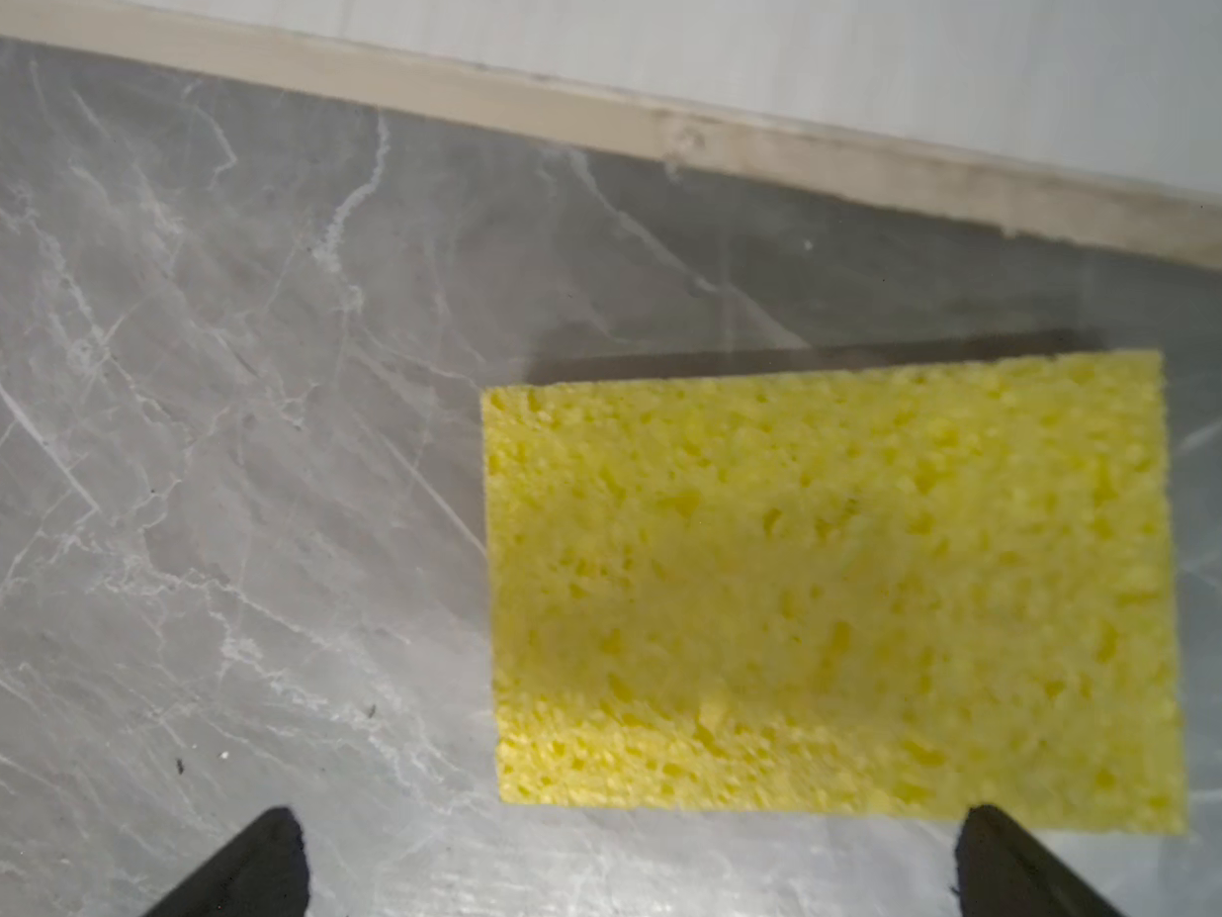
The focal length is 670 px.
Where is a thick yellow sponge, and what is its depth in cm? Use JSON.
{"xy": [832, 585], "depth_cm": 12.4}
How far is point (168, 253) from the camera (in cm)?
16.6
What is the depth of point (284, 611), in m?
0.159
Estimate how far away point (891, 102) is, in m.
0.077
